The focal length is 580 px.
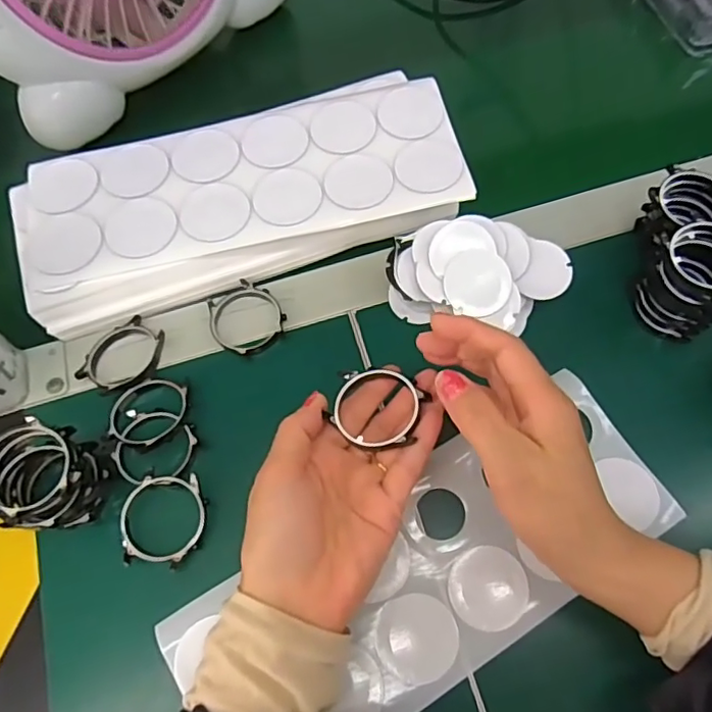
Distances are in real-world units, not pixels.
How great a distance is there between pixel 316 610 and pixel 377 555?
0.127 feet

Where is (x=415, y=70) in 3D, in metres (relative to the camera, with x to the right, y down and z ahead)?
(0.059, -0.271, 0.558)

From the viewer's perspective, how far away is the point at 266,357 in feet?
1.237

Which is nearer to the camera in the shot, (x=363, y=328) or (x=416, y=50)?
(x=363, y=328)

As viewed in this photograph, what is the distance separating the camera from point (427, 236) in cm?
36.1

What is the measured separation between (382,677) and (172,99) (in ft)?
1.510

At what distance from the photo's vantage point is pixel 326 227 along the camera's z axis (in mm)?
372

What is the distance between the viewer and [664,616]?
24.3 centimetres

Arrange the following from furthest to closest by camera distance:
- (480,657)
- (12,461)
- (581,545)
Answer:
(12,461), (480,657), (581,545)

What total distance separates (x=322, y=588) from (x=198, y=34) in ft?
1.428

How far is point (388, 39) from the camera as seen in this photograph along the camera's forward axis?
21.97 inches

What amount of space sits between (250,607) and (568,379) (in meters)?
0.221

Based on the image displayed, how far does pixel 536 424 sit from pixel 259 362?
0.616 ft

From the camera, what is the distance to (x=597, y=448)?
33.6 centimetres

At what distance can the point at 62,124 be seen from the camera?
0.460 meters

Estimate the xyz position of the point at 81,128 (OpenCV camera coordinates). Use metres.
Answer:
(-0.207, -0.173, 0.466)

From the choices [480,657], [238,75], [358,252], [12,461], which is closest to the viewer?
[480,657]

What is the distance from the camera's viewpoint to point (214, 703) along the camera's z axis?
24.6 centimetres

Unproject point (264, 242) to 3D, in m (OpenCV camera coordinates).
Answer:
(-0.055, -0.070, 0.367)

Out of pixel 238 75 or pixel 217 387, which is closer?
pixel 217 387

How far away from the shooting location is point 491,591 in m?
0.304

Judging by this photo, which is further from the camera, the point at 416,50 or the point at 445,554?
the point at 416,50

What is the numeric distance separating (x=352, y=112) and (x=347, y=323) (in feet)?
0.469
